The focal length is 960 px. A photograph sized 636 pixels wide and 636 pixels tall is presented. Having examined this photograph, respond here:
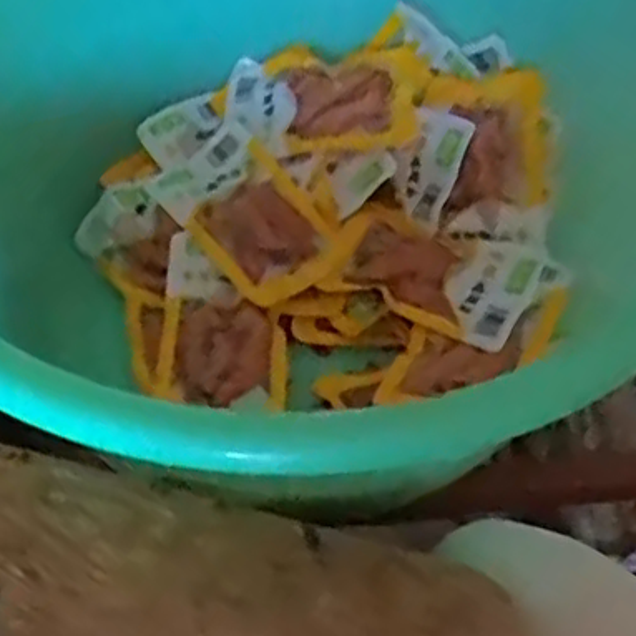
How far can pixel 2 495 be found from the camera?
437 millimetres

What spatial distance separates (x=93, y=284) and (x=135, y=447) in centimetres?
30.8

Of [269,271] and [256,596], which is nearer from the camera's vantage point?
[256,596]

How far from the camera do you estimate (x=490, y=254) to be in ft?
2.027

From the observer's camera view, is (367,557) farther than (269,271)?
No

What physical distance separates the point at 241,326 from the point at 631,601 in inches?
11.15

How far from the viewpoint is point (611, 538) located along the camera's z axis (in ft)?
2.843

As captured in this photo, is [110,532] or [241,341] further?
[241,341]

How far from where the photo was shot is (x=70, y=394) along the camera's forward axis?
0.386 meters

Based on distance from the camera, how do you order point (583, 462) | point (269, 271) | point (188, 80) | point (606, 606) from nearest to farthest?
point (606, 606) < point (583, 462) < point (269, 271) < point (188, 80)

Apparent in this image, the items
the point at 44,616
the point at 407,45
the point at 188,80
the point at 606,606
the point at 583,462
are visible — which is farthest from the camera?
the point at 188,80

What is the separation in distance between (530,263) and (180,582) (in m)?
0.313

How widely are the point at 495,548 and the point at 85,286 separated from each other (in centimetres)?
33.9

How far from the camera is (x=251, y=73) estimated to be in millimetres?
712

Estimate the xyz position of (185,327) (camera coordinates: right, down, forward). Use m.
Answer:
(-0.085, 0.006, 0.611)

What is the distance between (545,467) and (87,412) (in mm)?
302

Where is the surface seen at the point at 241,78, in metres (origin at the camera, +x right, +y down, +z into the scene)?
(-0.057, -0.178, 0.718)

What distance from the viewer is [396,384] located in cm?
58.0

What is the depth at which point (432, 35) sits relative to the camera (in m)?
0.669

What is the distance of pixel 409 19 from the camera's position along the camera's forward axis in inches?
26.49

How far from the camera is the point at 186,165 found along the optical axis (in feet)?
2.261

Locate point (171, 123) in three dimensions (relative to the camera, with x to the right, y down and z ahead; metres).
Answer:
(-0.106, -0.140, 0.694)

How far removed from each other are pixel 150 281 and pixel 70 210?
0.157m
